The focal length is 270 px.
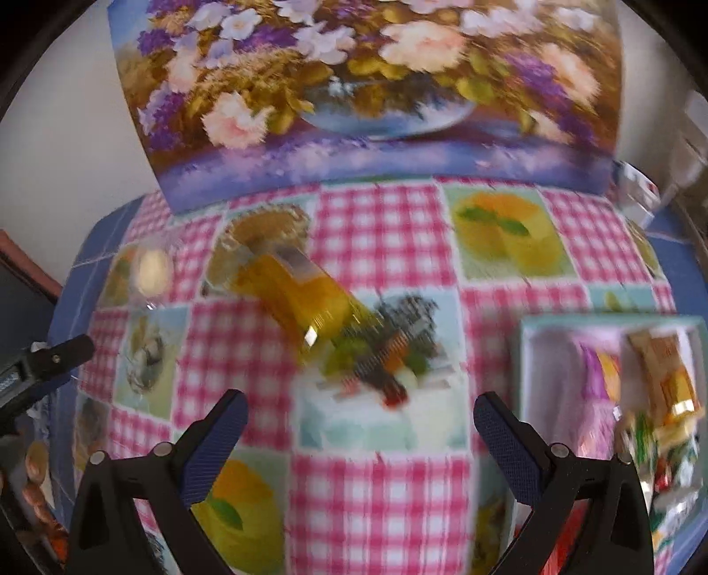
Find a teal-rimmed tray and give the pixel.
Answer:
(525, 349)

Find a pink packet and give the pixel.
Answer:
(593, 381)

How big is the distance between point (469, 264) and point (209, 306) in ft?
0.777

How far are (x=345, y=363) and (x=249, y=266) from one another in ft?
0.342

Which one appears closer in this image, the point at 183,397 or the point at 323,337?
the point at 323,337

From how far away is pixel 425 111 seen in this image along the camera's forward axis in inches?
7.95

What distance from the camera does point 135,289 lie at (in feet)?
0.743

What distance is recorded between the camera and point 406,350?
0.617 feet

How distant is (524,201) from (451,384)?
0.670 feet

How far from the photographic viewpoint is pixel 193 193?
0.941 feet

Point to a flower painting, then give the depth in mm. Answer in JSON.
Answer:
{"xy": [367, 89], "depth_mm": 190}

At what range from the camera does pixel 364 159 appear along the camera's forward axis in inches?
9.82

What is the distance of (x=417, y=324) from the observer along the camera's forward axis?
19.4 cm

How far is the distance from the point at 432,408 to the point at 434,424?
11 mm

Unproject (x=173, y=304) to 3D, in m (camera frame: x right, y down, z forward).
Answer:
(-0.199, -0.008, 0.243)

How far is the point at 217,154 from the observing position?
24.6cm

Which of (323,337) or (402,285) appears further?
(402,285)

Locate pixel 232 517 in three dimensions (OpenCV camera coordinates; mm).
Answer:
(-99, 161, 150)

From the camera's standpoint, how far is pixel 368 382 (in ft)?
0.600

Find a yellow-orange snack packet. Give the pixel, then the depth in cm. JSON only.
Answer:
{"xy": [300, 298], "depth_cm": 17.3}

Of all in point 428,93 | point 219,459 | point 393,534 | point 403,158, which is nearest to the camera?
point 219,459
